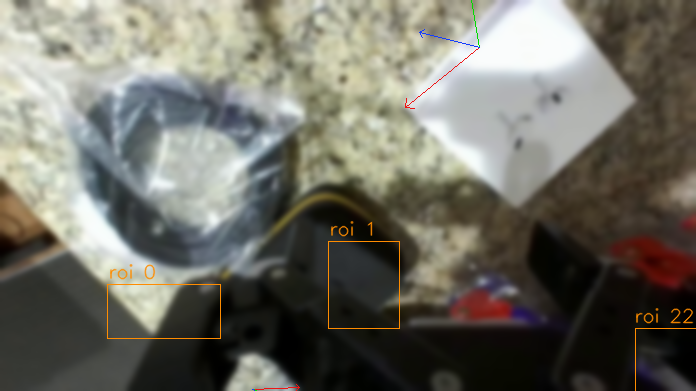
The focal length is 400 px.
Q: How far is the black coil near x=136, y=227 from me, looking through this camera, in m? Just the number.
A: 0.288
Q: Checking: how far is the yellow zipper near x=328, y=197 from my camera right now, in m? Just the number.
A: 0.281
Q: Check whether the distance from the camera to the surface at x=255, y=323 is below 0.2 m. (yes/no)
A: yes
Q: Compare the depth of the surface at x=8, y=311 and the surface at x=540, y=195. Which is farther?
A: surface at x=8, y=311
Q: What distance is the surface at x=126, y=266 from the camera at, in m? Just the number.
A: 0.308
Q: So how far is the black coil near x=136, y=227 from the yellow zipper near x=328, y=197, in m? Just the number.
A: 0.141
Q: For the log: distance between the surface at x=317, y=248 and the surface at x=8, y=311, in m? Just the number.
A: 1.550
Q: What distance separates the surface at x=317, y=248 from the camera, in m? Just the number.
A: 0.265
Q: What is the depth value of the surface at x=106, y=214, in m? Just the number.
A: 0.283
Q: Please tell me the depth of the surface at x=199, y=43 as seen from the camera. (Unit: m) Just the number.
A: 0.252
